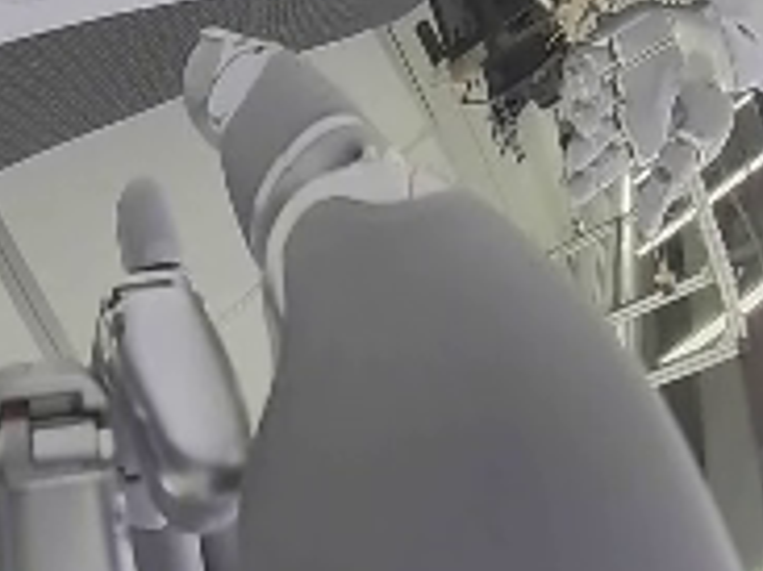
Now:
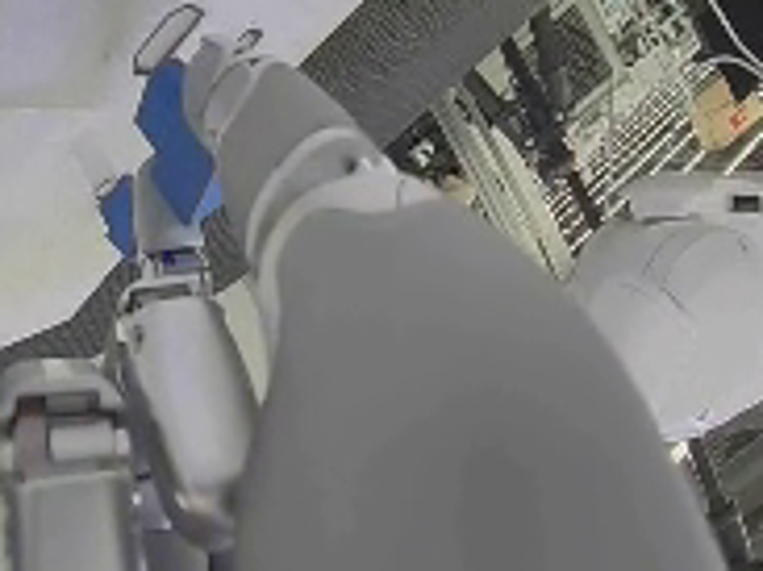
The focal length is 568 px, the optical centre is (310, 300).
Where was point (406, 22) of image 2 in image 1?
out of view
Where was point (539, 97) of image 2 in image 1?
out of view
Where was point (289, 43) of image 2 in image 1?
out of view
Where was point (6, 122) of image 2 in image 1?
out of view
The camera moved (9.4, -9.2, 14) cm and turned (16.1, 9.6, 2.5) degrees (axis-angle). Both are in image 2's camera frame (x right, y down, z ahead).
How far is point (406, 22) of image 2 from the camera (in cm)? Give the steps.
In image 1: out of view, so can't triangulate
Depth ≈ 30.8 cm
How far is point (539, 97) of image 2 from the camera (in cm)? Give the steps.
In image 1: out of view, so can't triangulate
Depth ≈ 70.6 cm
